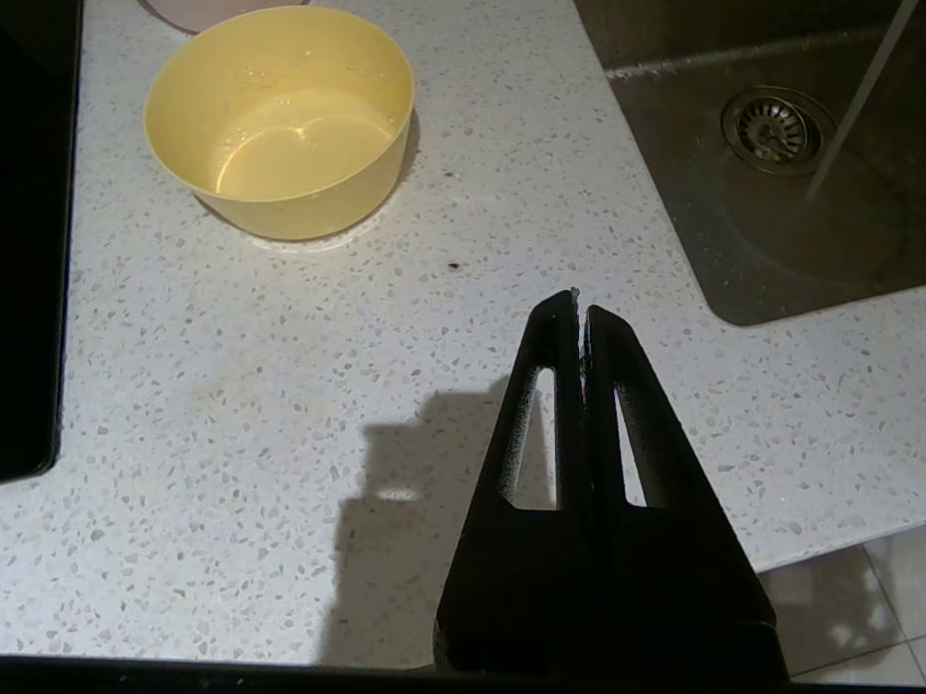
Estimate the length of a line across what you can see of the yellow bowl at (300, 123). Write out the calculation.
True size ~ 12.8 cm
Opposite edges: (145, 99), (409, 140)
Size in pixels = sqrt((409 - 145)**2 + (140 - 99)**2) = 267 px
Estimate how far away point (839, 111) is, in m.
0.685
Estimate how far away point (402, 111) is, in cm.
33.2
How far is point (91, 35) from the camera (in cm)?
39.4
